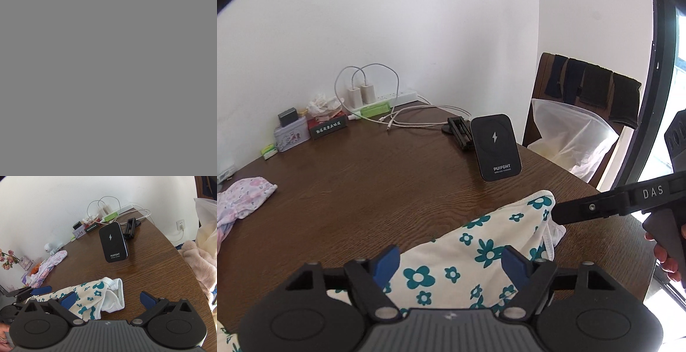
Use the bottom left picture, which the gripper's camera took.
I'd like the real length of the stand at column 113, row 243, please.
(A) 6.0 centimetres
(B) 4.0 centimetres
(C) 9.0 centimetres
(C)
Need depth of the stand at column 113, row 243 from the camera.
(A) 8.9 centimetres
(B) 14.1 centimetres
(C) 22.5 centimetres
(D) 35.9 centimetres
(C)
